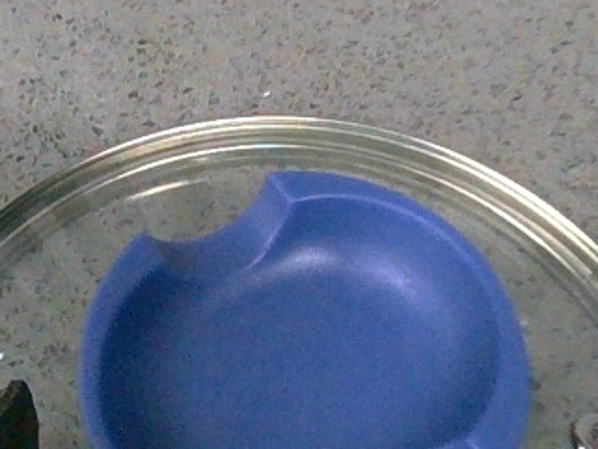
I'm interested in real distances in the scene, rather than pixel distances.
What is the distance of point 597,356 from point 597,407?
0.45 inches

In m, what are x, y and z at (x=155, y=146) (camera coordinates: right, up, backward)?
(-0.035, 0.019, -0.180)

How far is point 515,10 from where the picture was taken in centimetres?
22.9

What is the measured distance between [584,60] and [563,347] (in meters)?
0.097

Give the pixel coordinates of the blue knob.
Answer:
[306,395]

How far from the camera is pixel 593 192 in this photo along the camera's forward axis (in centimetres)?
18.6

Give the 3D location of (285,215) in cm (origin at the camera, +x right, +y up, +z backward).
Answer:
(-0.2, 0.1, -10.8)

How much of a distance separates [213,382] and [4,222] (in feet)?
0.286

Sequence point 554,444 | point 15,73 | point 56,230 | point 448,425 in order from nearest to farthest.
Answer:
point 448,425 → point 554,444 → point 56,230 → point 15,73

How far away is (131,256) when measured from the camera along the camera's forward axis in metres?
0.106

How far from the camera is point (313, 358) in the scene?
0.103 metres

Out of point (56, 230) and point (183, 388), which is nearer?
point (183, 388)

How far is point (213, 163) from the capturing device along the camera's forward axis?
7.13 inches

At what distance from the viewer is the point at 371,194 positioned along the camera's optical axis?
0.108 m

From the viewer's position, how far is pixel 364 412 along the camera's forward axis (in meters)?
0.099

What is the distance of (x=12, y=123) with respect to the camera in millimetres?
189

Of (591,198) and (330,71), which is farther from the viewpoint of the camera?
(330,71)

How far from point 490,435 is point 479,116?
0.125m
